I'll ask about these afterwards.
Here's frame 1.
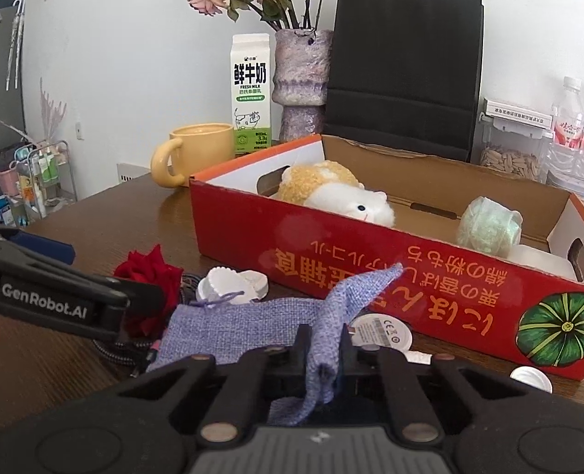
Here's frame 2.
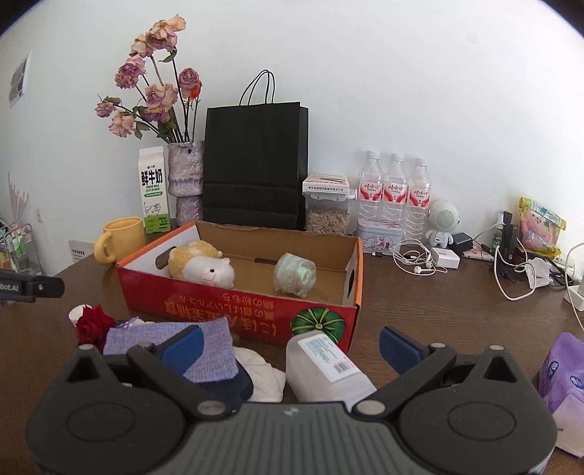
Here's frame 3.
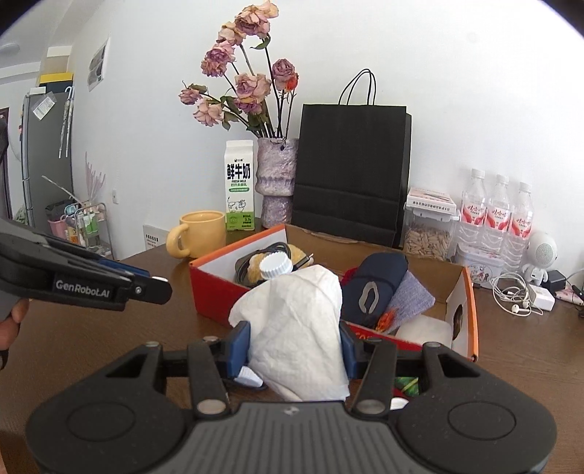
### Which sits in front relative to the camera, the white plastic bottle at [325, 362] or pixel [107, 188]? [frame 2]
The white plastic bottle at [325, 362]

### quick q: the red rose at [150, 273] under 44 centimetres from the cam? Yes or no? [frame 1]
Yes

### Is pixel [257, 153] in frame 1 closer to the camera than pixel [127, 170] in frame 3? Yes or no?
Yes

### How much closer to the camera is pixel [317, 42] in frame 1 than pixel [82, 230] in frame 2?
46.7 centimetres

